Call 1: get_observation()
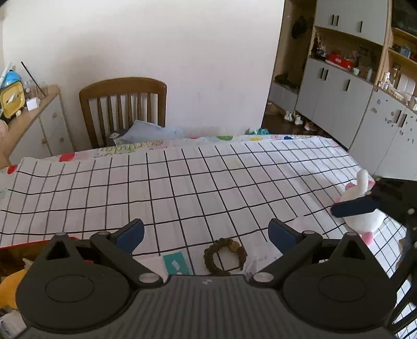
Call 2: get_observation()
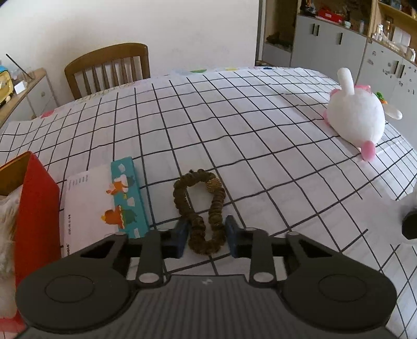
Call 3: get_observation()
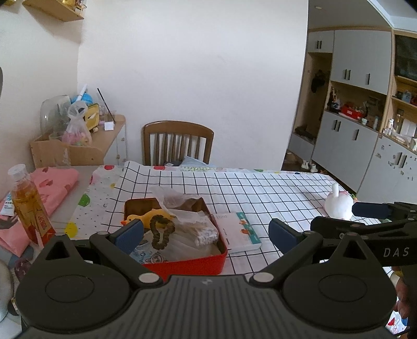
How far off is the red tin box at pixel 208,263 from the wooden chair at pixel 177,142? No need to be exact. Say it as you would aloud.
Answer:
one thousand sixty millimetres
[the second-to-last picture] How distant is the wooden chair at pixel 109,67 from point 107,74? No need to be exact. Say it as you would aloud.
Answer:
thirty-seven millimetres
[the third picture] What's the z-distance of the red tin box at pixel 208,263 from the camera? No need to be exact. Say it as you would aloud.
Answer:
three hundred eleven millimetres
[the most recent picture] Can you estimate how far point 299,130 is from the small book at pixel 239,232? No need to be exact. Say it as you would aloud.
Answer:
three thousand ninety-six millimetres
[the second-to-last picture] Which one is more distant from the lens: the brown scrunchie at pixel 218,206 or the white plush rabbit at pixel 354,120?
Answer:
the white plush rabbit
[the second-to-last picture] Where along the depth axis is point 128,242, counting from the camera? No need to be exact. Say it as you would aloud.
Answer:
eighty-seven millimetres
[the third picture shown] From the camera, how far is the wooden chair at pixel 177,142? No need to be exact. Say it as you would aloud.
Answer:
one thousand two hundred eighty-seven millimetres
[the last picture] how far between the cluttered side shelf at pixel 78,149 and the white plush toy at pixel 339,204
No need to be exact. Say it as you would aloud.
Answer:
nine hundred nine millimetres
